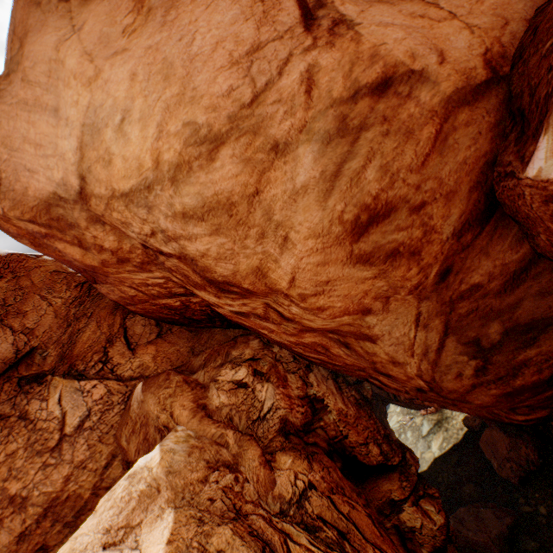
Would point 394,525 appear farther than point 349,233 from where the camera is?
Yes

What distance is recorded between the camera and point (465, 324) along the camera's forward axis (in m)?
7.41

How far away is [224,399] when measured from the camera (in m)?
12.0

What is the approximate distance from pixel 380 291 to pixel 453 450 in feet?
93.0

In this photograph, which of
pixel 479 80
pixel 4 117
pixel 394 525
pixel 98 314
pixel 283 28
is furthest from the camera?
pixel 98 314

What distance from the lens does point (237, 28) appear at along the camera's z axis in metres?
6.29

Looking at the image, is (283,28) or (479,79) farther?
(283,28)

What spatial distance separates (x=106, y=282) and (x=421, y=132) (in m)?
14.0

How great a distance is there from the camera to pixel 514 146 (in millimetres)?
5672

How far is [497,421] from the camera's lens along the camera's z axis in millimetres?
11477

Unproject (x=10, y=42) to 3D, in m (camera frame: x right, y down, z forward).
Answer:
(-7.79, -6.85, 8.10)

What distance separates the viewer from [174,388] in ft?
39.3

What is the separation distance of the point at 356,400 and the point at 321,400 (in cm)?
248

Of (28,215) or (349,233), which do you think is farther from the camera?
(28,215)

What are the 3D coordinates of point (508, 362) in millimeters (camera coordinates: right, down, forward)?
(6355, 2355, 7574)

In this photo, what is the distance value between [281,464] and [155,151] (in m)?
10.7

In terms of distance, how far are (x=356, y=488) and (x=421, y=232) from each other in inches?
389

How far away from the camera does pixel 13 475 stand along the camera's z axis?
11195 mm

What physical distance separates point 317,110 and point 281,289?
4368mm

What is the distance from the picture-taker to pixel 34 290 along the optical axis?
17516 millimetres

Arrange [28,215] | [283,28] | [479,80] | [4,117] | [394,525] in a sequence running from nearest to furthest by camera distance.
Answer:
[479,80], [283,28], [4,117], [28,215], [394,525]

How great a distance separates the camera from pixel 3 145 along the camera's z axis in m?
7.98

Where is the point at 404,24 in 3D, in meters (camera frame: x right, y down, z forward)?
(2.84, -5.58, 6.12)
